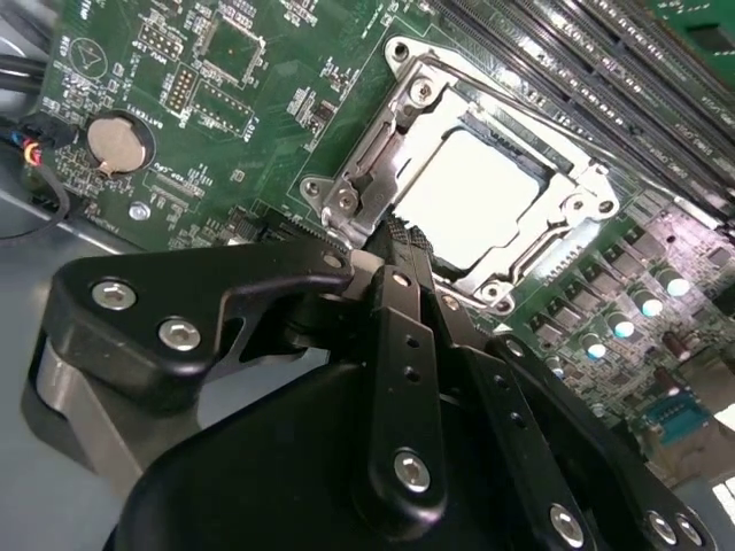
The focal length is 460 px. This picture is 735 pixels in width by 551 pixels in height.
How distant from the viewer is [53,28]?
0.519 ft

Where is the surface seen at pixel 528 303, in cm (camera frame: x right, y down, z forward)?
(6.9, 1.3, 19.3)

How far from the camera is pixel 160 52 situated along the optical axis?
147 millimetres

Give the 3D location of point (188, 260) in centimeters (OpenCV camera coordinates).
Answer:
(-3.3, -0.3, 8.6)

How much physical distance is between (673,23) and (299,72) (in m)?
0.112

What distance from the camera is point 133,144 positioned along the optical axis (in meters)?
0.158

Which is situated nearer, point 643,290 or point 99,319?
point 99,319

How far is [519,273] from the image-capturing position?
18.1 cm

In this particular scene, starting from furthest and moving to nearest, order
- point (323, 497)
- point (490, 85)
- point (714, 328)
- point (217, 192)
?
1. point (714, 328)
2. point (217, 192)
3. point (490, 85)
4. point (323, 497)

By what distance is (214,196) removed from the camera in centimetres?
17.4

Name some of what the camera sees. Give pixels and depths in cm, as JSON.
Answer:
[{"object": "cpu cover", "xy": [366, 155], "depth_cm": 15.7}]

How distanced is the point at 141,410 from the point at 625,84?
0.161 meters

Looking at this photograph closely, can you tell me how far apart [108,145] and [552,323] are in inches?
7.31

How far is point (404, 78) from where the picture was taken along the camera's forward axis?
0.472 feet

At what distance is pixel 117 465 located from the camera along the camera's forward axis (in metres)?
0.064

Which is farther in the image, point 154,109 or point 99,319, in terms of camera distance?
point 154,109

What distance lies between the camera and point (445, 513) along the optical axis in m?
0.066

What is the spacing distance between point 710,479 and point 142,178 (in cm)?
26.9
